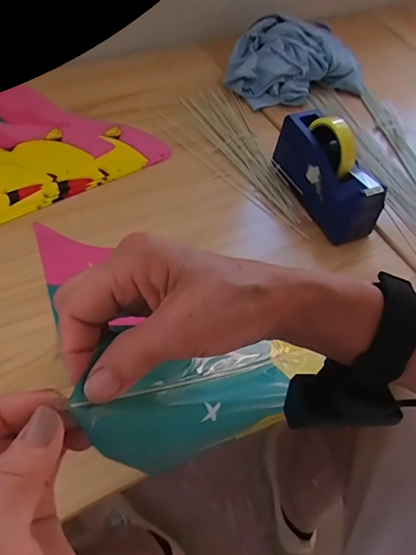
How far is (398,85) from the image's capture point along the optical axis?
983 millimetres

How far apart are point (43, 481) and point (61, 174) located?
56.5 centimetres

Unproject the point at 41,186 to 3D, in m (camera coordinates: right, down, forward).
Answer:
(-0.257, -0.141, 0.639)

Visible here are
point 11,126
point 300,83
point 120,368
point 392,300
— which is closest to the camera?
point 120,368

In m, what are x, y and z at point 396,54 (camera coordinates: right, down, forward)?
(0.460, -0.545, 1.013)

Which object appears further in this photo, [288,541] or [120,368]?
[288,541]

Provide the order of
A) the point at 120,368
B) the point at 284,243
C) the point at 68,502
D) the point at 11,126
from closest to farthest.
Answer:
the point at 120,368
the point at 68,502
the point at 284,243
the point at 11,126

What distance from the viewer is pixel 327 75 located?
2.777 feet

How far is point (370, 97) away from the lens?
0.841m

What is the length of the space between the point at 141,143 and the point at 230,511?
0.749 m

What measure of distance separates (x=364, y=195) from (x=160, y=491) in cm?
72.7

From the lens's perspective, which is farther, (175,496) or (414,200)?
(175,496)

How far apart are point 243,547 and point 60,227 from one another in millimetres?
718

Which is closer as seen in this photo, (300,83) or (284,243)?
(284,243)

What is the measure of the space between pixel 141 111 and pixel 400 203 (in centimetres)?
48.6

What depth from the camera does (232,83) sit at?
0.815 meters

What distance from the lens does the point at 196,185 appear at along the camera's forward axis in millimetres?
689

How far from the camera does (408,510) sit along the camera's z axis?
16.36 inches

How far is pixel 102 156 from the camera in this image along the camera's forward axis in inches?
27.20

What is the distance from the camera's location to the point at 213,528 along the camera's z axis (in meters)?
0.842

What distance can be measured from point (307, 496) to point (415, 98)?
0.860 m

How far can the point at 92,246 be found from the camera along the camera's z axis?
1.929 ft

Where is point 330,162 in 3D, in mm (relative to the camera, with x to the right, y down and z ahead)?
(178, -168, 604)
